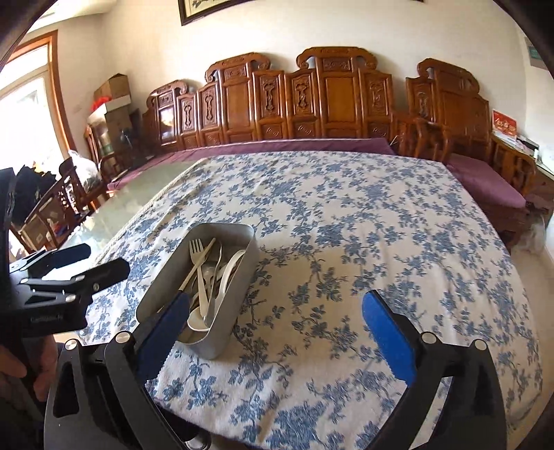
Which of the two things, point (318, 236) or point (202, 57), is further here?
point (202, 57)

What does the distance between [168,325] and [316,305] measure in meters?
0.218

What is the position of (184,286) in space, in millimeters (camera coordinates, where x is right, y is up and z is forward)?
(-148, -85, 316)

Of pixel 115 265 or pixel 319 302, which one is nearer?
pixel 115 265

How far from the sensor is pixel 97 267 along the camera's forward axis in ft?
0.375

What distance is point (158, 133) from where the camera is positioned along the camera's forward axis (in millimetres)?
1590

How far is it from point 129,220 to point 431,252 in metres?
0.765

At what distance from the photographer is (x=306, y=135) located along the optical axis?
4.193ft

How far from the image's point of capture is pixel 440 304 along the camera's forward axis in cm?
22.8

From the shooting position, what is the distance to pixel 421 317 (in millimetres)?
224

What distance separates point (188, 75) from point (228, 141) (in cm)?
73.1

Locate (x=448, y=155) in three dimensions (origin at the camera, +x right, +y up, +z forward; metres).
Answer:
(0.707, 0.319, 0.615)

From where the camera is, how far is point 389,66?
908mm

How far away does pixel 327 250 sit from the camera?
0.348m

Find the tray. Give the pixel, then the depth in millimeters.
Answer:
(235, 305), 267 millimeters

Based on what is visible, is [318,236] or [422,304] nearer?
[422,304]

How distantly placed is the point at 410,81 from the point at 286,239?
4.534ft

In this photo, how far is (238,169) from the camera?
0.688m
